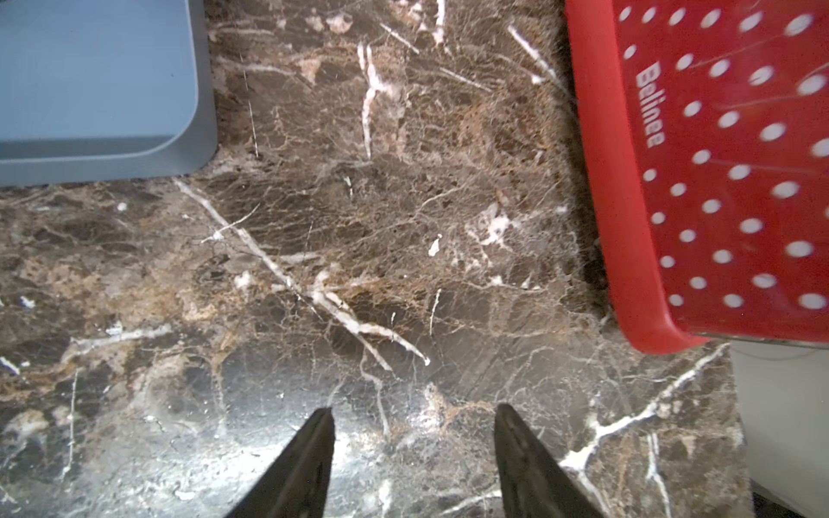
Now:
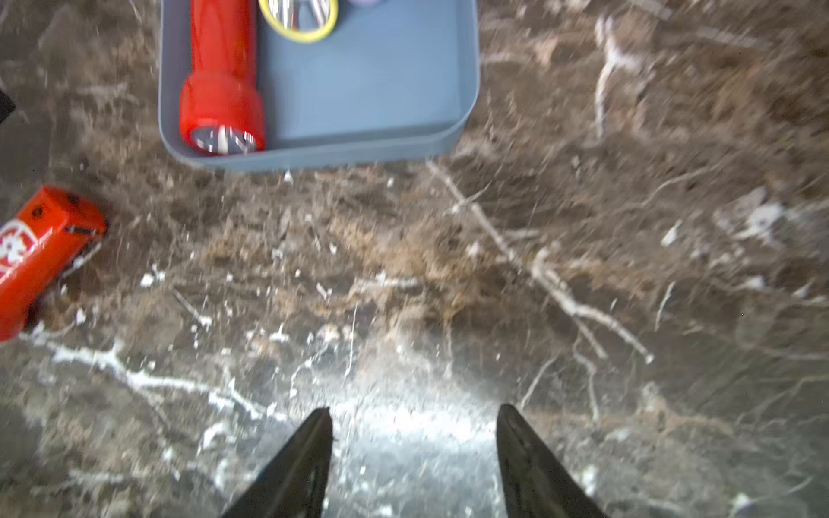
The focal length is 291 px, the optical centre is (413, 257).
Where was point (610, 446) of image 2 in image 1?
[401, 454]
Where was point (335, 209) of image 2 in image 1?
[28, 247]
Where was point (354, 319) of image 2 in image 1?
[73, 394]
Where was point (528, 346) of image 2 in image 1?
[314, 377]
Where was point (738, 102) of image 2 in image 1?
[474, 133]
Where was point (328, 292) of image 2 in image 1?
[23, 364]
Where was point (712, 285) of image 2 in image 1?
[469, 286]
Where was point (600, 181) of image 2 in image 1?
[372, 201]
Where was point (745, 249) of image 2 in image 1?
[489, 254]
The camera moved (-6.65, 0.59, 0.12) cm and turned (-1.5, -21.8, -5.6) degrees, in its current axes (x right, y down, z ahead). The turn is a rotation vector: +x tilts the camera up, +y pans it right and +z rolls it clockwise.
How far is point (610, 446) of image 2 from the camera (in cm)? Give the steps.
In image 1: (401, 454)
Lens distortion: small, but non-square pixels can throw off triangulation
Depth by eye: about 16.9 cm
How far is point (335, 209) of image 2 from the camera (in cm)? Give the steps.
In image 1: (28, 247)
Lens distortion: small
With the camera's turn undone = (28, 247) rotated by (1.5, 21.8, 5.6) degrees = (239, 221)
Disparity in x = 239 - 335 = -96 px
Pixels from centre = 239 - 413 = -174 px
Depth = (focal length * move right - pixels from centre * move ahead) / disparity = (291 * (-6.65) - (-174) * 0.12) / (-96) = (-1935.15 - (-20.88)) / (-96) = -1914.27 / (-96) = 19.9 cm
